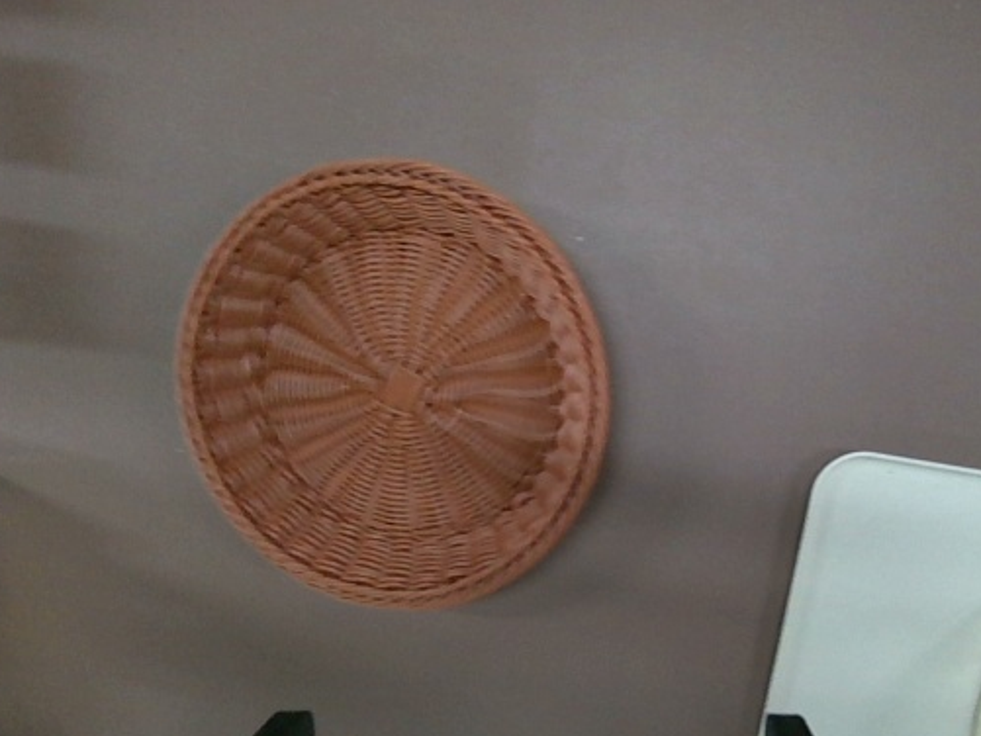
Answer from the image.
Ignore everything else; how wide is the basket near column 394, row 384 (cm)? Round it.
I'd put it at 29 cm.

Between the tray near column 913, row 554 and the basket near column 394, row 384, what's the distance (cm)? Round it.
38 cm or so.

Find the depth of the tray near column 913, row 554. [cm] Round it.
The camera is 53 cm from the tray near column 913, row 554.

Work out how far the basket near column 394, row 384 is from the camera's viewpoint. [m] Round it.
It's about 0.53 m away.

